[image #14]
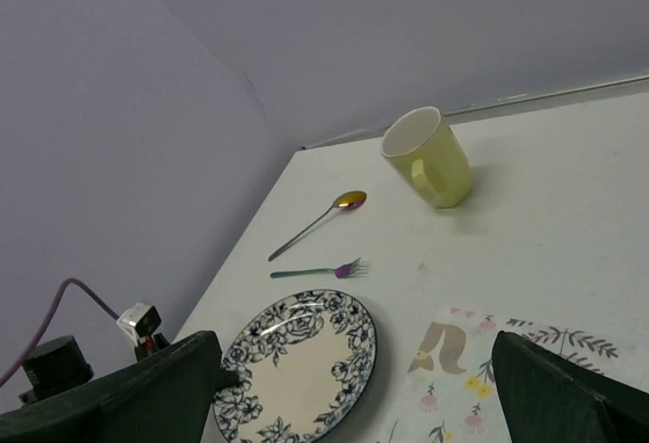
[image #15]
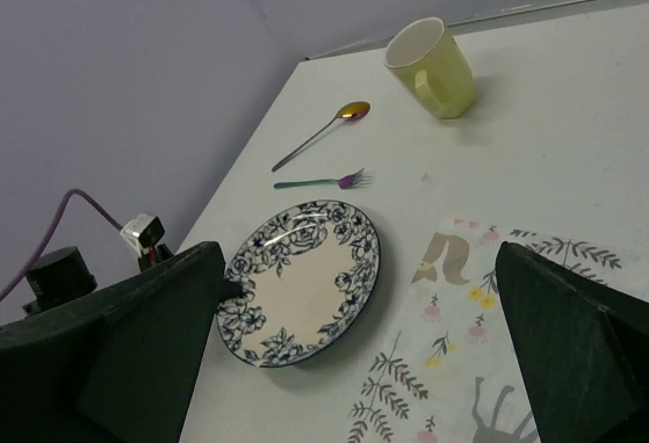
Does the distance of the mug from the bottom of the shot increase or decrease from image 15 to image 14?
decrease
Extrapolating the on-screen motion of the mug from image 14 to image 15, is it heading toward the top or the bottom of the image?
the top
